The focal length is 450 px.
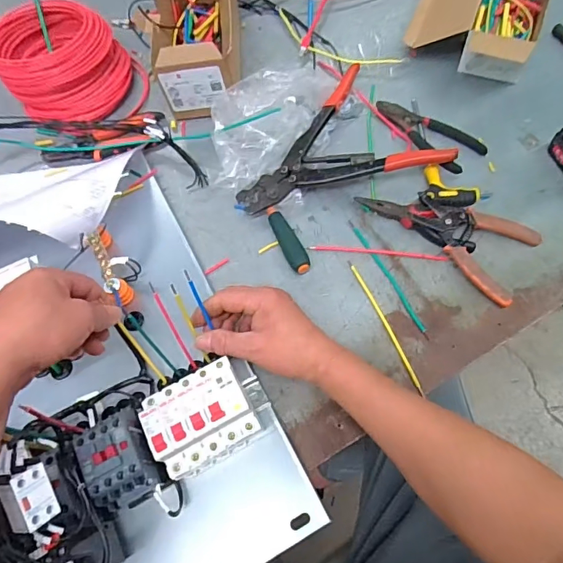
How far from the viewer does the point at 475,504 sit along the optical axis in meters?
0.356

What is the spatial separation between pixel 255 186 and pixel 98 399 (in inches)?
11.89

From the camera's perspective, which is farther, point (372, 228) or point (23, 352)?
point (372, 228)

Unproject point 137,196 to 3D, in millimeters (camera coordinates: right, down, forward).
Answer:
(-188, -112, 598)

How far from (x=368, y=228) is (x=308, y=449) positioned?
0.871 ft

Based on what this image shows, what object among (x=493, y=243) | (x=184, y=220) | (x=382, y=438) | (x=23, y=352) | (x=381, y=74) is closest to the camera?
(x=23, y=352)

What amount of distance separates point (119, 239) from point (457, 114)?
0.487 m

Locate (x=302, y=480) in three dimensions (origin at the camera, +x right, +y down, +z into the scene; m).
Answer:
(0.021, 0.190, 0.432)

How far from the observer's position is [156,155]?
24.51 inches

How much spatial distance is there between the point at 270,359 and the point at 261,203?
22.2cm

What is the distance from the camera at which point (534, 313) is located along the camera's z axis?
1.591 ft

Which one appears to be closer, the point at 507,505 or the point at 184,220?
the point at 507,505

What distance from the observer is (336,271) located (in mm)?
530

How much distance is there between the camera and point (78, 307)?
1.195ft

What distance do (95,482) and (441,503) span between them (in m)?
0.286

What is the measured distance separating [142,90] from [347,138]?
32.4 cm

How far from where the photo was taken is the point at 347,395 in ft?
1.364

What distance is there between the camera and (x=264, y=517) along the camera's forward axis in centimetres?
42.6

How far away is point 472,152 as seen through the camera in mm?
578

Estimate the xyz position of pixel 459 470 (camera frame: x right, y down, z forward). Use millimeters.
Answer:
(146, 155, 365)

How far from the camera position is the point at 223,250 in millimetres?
557

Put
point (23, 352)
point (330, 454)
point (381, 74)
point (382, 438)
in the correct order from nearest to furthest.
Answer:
point (23, 352)
point (382, 438)
point (330, 454)
point (381, 74)

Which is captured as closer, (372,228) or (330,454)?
(330,454)
